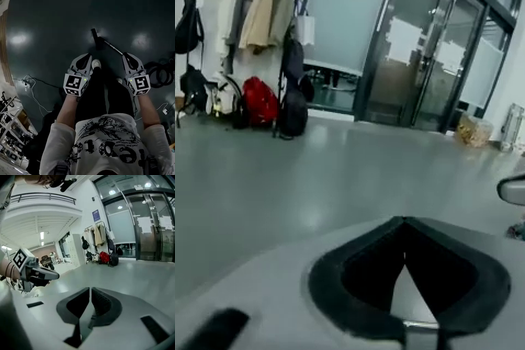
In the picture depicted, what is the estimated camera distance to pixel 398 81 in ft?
6.90

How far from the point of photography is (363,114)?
7.726 ft

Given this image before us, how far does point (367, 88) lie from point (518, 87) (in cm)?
337.1

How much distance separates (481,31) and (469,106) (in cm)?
152.3

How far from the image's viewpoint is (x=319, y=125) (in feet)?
6.59

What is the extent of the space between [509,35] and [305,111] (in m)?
4.22

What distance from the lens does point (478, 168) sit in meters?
1.78

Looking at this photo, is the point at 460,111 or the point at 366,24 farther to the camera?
the point at 460,111

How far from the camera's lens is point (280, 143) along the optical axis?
1.52 metres

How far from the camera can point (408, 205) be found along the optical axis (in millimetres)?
1130

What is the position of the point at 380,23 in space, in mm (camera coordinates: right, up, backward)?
(256, 1877, -1521)

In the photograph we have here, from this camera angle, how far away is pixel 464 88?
228.0cm

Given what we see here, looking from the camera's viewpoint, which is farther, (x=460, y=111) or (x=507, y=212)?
(x=460, y=111)

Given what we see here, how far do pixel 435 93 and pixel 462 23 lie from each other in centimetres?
135.3

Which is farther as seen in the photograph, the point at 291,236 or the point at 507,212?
the point at 507,212

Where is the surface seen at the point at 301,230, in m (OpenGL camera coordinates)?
(-0.248, -0.278, -0.880)

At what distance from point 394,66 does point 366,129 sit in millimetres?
1017

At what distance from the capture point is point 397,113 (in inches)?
95.67

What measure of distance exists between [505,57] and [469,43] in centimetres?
117.0

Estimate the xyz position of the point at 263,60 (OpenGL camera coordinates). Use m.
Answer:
(-0.998, 1.114, -1.495)

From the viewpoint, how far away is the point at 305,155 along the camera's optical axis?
57.16 inches
